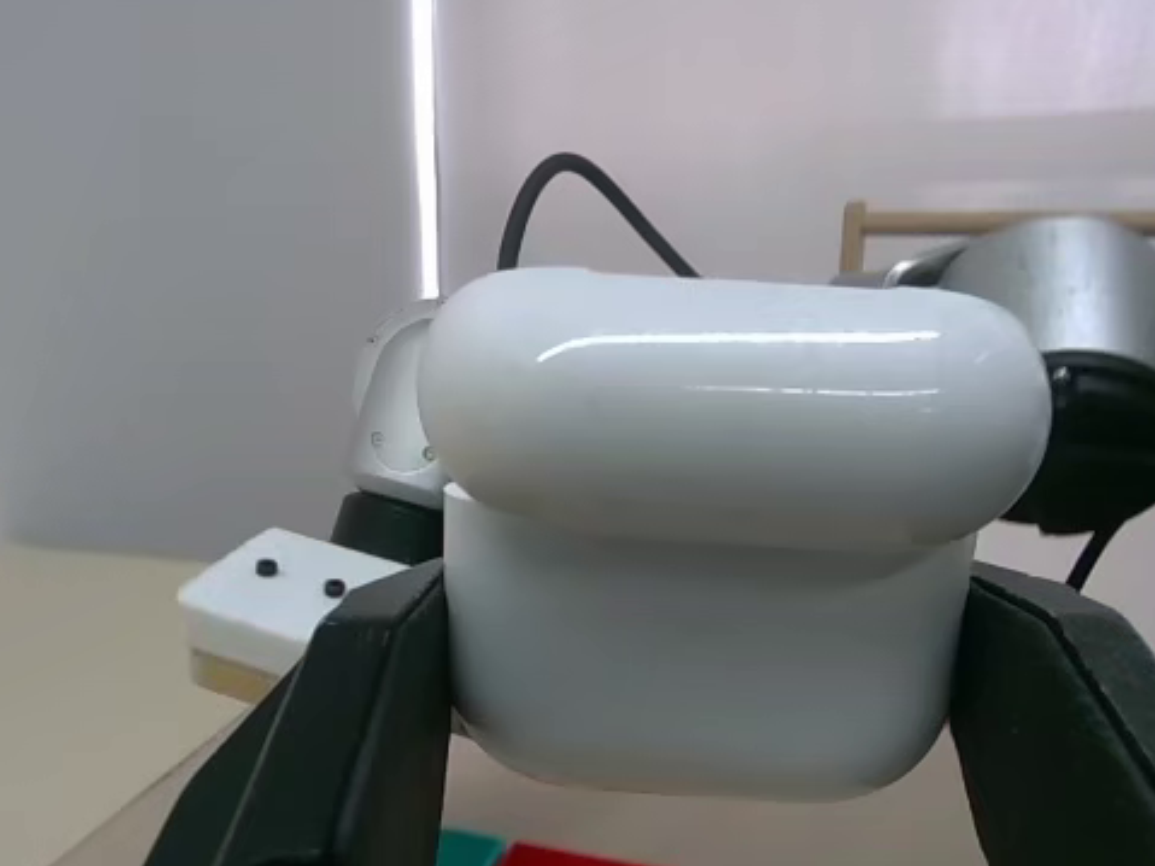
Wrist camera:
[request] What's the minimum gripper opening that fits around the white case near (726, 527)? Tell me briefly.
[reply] roughly 4.8 centimeters
